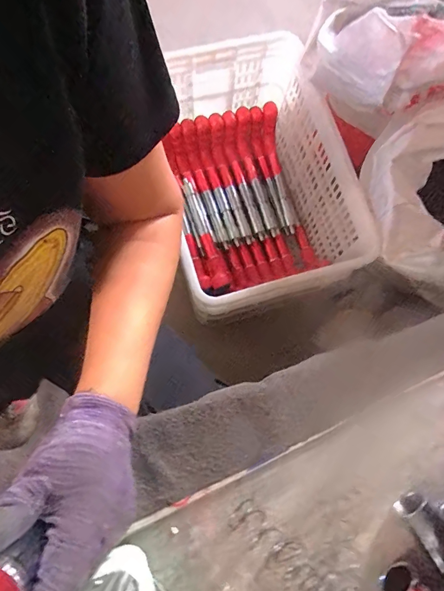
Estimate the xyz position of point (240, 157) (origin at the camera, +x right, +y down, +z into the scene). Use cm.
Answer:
(5.0, -37.4, 97.1)

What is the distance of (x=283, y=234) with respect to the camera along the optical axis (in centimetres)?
93.4

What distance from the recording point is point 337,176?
0.72 metres

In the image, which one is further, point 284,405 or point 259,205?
point 259,205

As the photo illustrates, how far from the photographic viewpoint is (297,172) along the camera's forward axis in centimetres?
90.4

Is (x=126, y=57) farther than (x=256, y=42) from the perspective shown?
No

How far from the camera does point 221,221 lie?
2.965 ft

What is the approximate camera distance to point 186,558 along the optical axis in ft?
0.90

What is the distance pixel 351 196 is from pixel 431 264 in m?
0.22

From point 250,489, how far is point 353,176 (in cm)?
61.2

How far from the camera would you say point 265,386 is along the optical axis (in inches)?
11.95

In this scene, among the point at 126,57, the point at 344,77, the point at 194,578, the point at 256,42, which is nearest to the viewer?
the point at 126,57

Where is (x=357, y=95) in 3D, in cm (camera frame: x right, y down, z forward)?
(22.6, -33.4, 59.8)

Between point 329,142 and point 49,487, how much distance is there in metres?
0.75

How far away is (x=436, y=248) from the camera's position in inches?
22.44

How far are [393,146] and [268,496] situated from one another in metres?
0.62

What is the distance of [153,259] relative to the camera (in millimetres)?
319

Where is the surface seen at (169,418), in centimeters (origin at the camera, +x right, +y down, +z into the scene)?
(-4.3, 10.2, 29.6)

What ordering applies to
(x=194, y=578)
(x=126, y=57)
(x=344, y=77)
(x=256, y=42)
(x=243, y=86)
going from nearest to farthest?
(x=126, y=57) < (x=194, y=578) < (x=344, y=77) < (x=256, y=42) < (x=243, y=86)

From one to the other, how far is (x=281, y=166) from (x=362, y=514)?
86.5cm

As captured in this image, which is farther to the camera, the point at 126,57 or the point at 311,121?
the point at 311,121

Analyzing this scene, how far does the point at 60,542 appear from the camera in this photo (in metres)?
0.18

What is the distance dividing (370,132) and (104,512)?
0.83 meters
